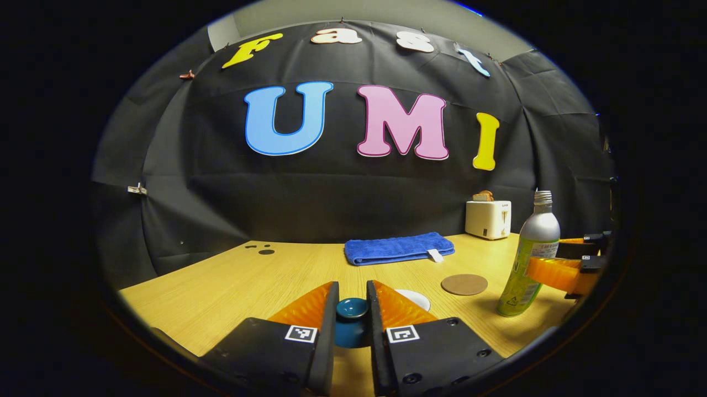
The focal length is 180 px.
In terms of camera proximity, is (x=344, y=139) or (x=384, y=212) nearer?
(x=344, y=139)

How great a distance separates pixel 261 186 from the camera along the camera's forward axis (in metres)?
0.570

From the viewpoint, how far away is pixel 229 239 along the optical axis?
0.589 metres

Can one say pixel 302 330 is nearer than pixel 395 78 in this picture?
Yes

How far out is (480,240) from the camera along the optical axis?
22.03 inches

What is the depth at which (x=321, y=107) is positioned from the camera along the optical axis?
0.517 metres

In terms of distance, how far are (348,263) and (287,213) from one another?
12.15 inches

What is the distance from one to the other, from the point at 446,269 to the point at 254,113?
0.807m

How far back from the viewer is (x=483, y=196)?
602 mm

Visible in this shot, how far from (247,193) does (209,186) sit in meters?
0.191

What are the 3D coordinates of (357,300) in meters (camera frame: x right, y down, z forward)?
(0.003, 0.083, 0.113)

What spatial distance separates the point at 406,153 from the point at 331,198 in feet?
1.072

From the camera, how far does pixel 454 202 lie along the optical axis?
68.0 centimetres

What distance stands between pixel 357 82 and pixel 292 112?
26.7cm

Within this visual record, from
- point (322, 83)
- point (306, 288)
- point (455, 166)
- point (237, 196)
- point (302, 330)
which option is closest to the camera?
point (302, 330)

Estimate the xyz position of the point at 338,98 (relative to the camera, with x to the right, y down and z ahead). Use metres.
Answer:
(-0.049, -0.409, 0.517)

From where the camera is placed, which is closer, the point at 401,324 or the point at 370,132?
the point at 401,324

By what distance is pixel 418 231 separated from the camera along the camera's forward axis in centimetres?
69.0

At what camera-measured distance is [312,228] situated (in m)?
0.637

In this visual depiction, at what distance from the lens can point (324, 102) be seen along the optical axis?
0.514 metres

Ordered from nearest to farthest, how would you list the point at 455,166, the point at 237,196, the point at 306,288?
the point at 306,288
the point at 237,196
the point at 455,166

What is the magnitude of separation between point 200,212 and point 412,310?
0.785 metres

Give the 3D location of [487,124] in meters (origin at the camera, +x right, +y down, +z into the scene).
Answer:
(0.625, -0.413, 0.566)
